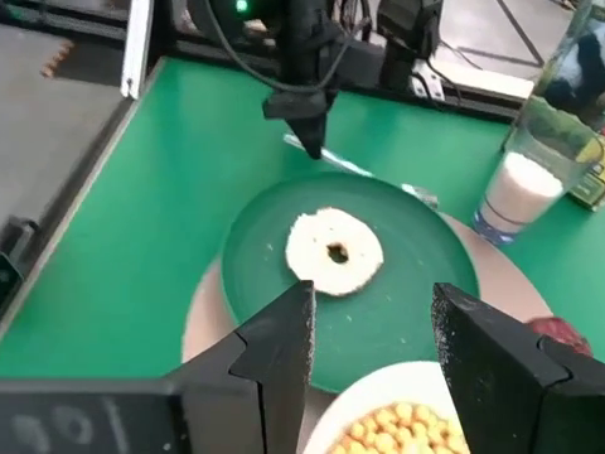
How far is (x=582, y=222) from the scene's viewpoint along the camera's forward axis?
1.768 ft

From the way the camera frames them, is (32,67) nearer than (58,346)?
No

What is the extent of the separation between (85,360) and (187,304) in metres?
0.089

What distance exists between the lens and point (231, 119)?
0.574m

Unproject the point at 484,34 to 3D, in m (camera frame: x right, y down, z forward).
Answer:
(1.410, -1.488, 3.049)

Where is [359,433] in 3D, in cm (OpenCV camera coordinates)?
(3.9, 13.9, 27.2)

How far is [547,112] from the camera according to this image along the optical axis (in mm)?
545

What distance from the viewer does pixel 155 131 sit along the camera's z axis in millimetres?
533

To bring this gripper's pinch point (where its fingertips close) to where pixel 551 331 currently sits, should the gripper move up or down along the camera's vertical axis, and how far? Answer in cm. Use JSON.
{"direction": "down", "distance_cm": 6.7}

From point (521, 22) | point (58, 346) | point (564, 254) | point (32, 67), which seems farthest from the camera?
point (521, 22)

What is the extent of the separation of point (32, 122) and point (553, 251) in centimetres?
201.7

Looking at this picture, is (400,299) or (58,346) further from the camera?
(400,299)

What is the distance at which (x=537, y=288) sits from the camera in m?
0.452

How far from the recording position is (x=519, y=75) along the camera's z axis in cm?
267.0

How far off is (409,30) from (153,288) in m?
0.464

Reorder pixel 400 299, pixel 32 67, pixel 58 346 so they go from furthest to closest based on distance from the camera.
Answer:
pixel 32 67
pixel 400 299
pixel 58 346

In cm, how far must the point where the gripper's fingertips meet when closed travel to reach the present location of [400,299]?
31.1

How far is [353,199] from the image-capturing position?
465 millimetres

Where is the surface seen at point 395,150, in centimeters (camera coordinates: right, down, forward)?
(13.4, -10.9, 58.1)

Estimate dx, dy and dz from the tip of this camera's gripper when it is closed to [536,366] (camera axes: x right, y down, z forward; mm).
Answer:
(16, 3, -47)

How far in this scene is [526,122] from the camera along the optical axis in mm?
571

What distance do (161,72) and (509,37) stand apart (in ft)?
10.942

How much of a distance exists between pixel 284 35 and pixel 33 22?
461 millimetres

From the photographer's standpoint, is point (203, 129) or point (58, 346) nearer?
point (58, 346)

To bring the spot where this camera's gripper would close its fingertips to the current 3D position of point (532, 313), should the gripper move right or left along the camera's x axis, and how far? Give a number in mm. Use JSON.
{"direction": "right", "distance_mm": 231}

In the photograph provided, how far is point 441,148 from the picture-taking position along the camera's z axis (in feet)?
1.977

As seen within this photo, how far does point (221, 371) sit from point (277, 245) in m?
0.362
